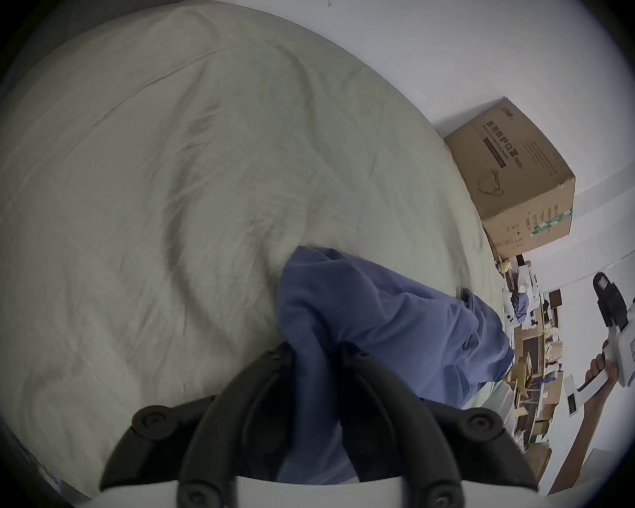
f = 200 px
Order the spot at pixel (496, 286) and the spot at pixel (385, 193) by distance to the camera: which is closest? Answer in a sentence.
Comparing how far the spot at pixel (496, 286) and the spot at pixel (385, 193) are from the camera, the nearer is the spot at pixel (385, 193).
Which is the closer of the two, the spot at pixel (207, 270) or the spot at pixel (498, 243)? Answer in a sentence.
Out of the spot at pixel (207, 270) and the spot at pixel (498, 243), closest to the camera is the spot at pixel (207, 270).
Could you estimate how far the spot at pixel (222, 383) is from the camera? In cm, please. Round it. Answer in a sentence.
The distance from the camera to the spot at pixel (222, 383) is 8 cm.
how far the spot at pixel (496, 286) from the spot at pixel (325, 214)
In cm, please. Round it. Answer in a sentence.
distance from the spot at pixel (496, 286) to the spot at pixel (325, 214) is roughly 71 cm
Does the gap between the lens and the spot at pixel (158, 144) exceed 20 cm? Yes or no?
no
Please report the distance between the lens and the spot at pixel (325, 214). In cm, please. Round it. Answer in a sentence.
Looking through the camera, the spot at pixel (325, 214) is about 16 cm away.
